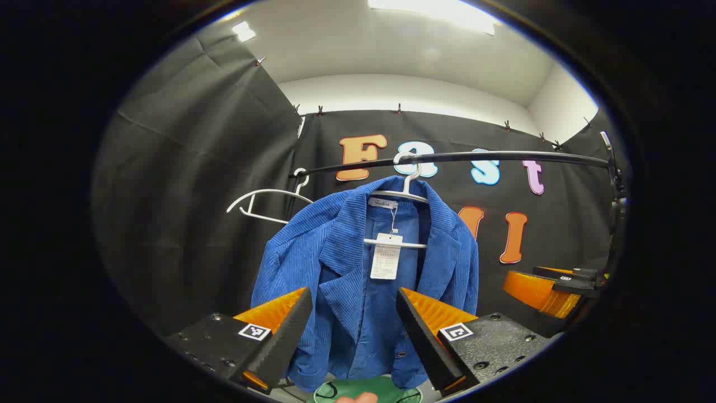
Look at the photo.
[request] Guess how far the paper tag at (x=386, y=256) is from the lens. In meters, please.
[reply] 0.291 m
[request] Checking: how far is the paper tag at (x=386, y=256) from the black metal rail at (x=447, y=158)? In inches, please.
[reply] 8.6 in
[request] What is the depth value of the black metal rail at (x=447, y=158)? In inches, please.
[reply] 10.8 in
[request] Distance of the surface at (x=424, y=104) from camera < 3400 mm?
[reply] yes
